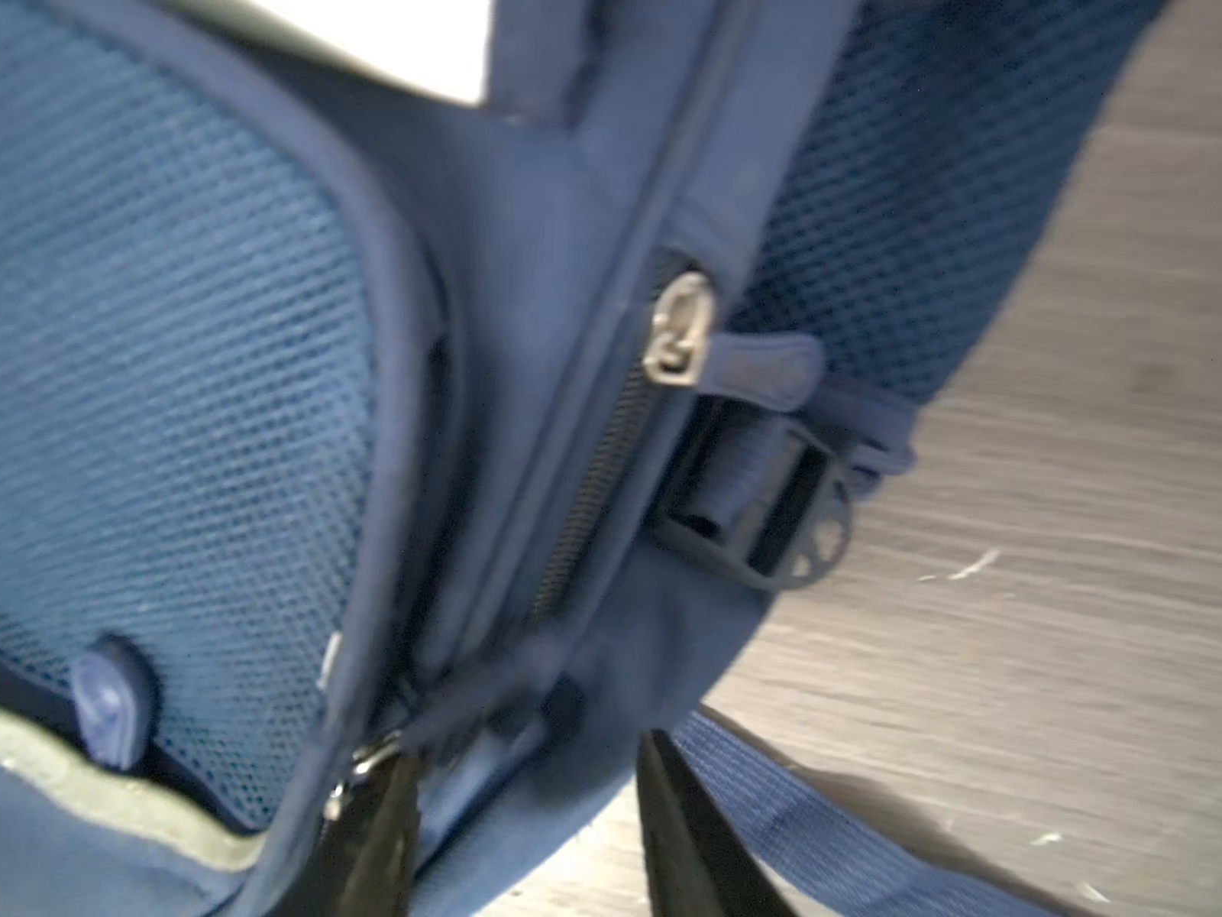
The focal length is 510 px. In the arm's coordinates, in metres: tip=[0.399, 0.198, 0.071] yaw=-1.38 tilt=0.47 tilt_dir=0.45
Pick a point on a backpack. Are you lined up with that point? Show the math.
Backpack: at (362, 412)
Spot straight below the gripper: (570, 649)
Gap right in the picture ≈ -0.016 m
Gap up in the picture ≈ 0.056 m
Picture right, in the arm's axes = (cos(yaw), sin(yaw)) = (cos(-1.38), sin(-1.38)) = (0.190, -0.982)
Picture up, in the arm's axes = (-sin(yaw), cos(yaw)) = (0.982, 0.190)
Move = gap right × picture right + gap up × picture up = -0.016 × (0.190, -0.982) + 0.056 × (0.982, 0.190) = (0.052, 0.026) m
Goal = tip + move = (0.399, 0.198) + (0.052, 0.026) = (0.451, 0.224) m
Distance to move = √(0.052² + 0.026²) = 0.058 m
Lined up (within 0.02 m)? 0.058 ≥ 0.02, so no
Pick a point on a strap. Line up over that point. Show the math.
Strap: at (820, 848)
Spot straight below the gripper: (570, 649)
Gap right in the picture ≈ 0.069 m
Gap up in the picture ≈ -0.048 m
Picture right, in the arm's axes = (cos(yaw), sin(yaw)) = (cos(-1.38), sin(-1.38)) = (0.190, -0.982)
Picture up, in the arm's axes = (-sin(yaw), cos(yaw)) = (0.982, 0.190)
Move = gap right × picture right + gap up × picture up = 0.069 × (0.190, -0.982) + (-0.048) × (0.982, 0.190) = (-0.034, -0.077) m
Goal = tip + move = (0.399, 0.198) + (-0.034, -0.077) = (0.365, 0.121) m
Distance to move = √((-0.034)² + (-0.077)²) = 0.084 m
Lined up already (within 0.02 m)? 0.084 ≥ 0.02, so no
